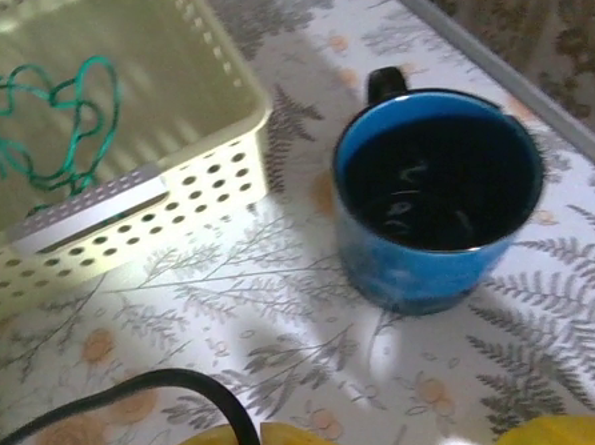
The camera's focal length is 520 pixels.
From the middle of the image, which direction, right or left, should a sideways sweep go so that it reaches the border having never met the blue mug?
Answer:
Left.
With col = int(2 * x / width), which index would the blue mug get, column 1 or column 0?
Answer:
Column 1.
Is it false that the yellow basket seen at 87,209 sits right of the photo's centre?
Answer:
Yes.
